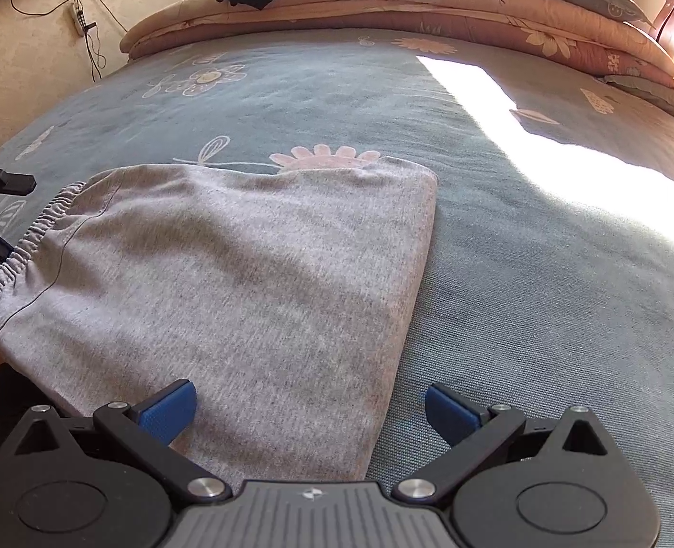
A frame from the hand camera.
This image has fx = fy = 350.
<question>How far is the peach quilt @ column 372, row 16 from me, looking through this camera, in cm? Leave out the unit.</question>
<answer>80.4</answer>
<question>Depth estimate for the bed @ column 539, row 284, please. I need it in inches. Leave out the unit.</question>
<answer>8.7</answer>
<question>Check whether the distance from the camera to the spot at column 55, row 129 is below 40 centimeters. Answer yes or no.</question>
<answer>No</answer>
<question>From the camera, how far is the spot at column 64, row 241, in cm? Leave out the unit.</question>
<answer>22.4</answer>
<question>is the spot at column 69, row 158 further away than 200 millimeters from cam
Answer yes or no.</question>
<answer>Yes</answer>
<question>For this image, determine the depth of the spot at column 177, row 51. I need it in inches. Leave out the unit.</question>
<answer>36.9</answer>
